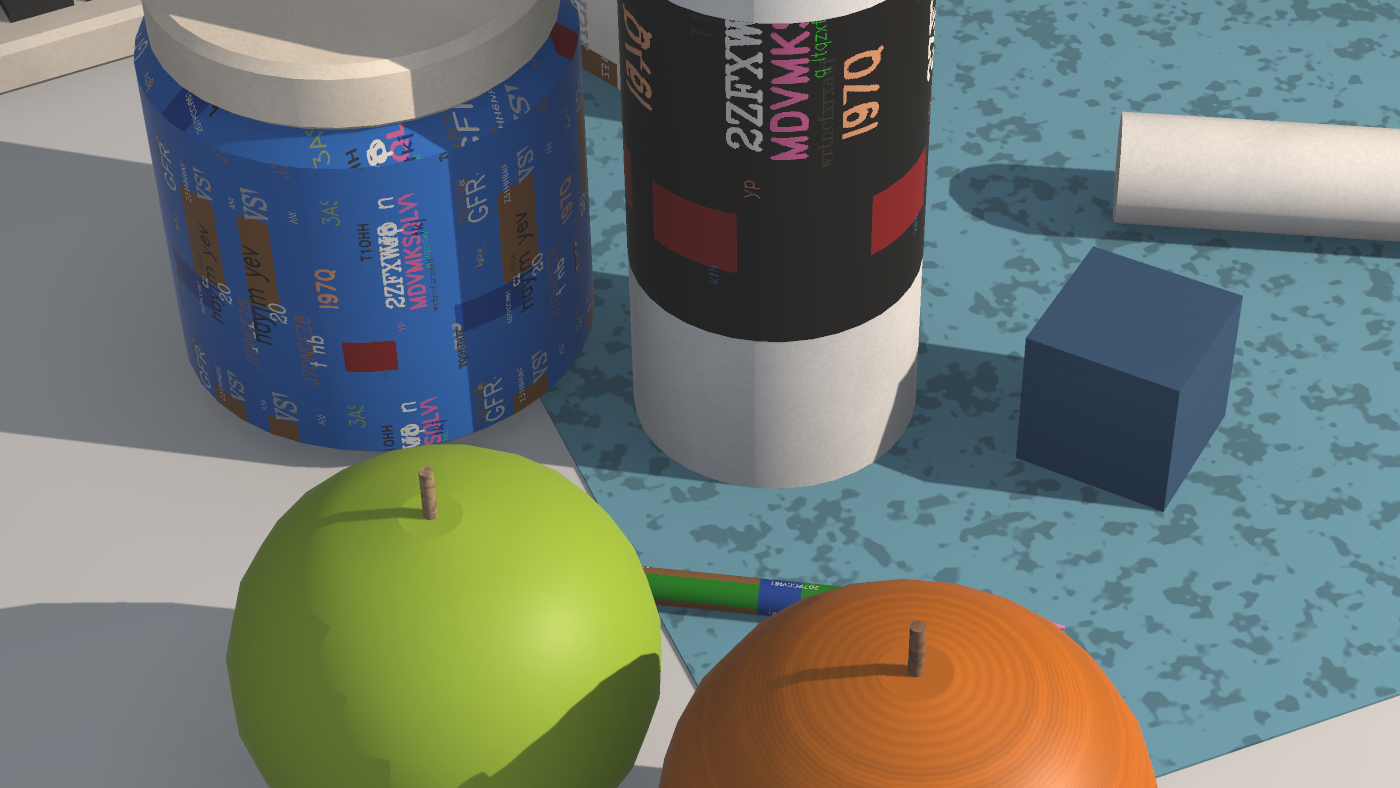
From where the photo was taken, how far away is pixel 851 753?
43.1 cm

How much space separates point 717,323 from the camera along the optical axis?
0.554m

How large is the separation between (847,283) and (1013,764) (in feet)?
0.464

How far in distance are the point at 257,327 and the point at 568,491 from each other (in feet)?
0.337

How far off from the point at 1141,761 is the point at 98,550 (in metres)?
0.228

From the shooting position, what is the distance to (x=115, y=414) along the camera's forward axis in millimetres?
601

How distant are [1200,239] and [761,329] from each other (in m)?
0.135

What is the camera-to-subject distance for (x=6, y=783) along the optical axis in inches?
20.71

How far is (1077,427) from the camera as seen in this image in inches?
22.51

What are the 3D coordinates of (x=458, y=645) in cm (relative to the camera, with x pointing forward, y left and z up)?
(46.4, 4.0, -4.1)

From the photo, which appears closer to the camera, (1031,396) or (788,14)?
(788,14)

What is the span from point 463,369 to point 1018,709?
176 millimetres

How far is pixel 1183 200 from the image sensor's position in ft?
2.052

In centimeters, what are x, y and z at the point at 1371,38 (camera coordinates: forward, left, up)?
(69.5, -16.5, 8.7)

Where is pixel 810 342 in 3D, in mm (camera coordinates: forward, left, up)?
(555, -22, 10)

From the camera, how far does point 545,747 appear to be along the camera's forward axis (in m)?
0.470

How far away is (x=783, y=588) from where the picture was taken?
549mm

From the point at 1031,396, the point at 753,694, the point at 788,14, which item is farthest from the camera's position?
the point at 1031,396

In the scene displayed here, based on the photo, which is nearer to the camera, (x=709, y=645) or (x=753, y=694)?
(x=753, y=694)

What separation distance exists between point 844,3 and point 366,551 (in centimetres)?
12.9

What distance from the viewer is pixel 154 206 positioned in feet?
2.145

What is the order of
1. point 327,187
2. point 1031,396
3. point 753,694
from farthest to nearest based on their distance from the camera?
point 1031,396, point 327,187, point 753,694
